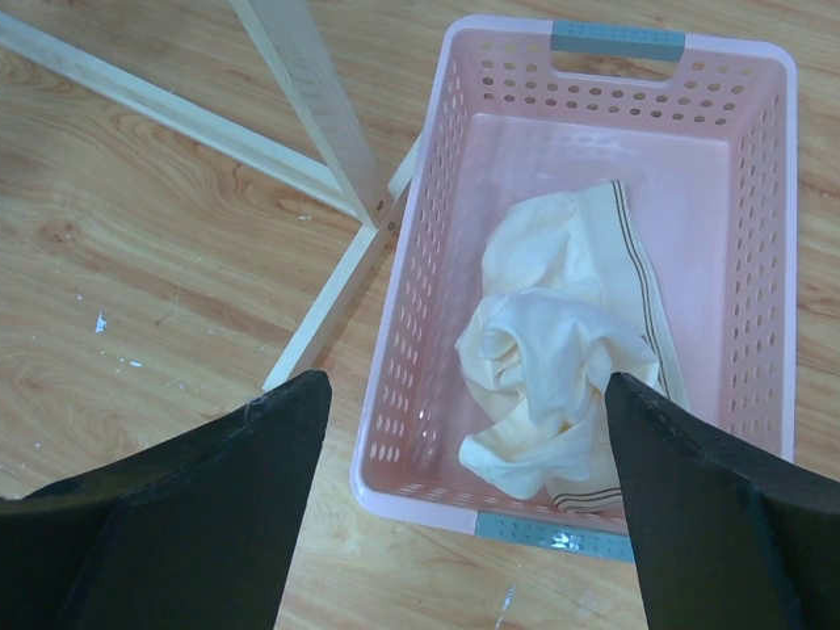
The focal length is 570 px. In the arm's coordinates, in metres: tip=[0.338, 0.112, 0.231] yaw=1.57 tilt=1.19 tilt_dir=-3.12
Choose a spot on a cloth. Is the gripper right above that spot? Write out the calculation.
Cloth: pixel (566, 327)
Spot straight below the gripper: (490, 436)
Gap right in the picture ≈ 0.035 m
Gap up in the picture ≈ 0.044 m
Picture right, in the arm's axes = (cos(yaw), sin(yaw)) = (cos(1.57), sin(1.57)) = (0.001, 1.000)
Picture up, in the arm's axes = (-sin(yaw), cos(yaw)) = (-1.000, 0.001)
Move = gap right × picture right + gap up × picture up = 0.035 × (0.001, 1.000) + 0.044 × (-1.000, 0.001) = (-0.044, 0.035) m
Goal = tip + move = (0.338, 0.112) + (-0.044, 0.035) = (0.294, 0.147) m
Distance to move = √((-0.044)² + 0.035²) = 0.056 m
Lined up (within 0.02 m)? 0.056 ≥ 0.02, so no
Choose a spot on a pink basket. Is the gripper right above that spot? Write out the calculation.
Pink basket: pixel (538, 130)
Spot straight below the gripper: (490, 436)
Gap right in the picture ≈ 0.031 m
Gap up in the picture ≈ 0.229 m
Picture right, in the arm's axes = (cos(yaw), sin(yaw)) = (cos(1.57), sin(1.57)) = (0.001, 1.000)
Picture up, in the arm's axes = (-sin(yaw), cos(yaw)) = (-1.000, 0.001)
Move = gap right × picture right + gap up × picture up = 0.031 × (0.001, 1.000) + 0.229 × (-1.000, 0.001) = (-0.229, 0.031) m
Goal = tip + move = (0.338, 0.112) + (-0.229, 0.031) = (0.109, 0.143) m
Distance to move = √((-0.229)² + 0.031²) = 0.231 m
Lined up (within 0.02 m)? 0.231 ≥ 0.02, so no
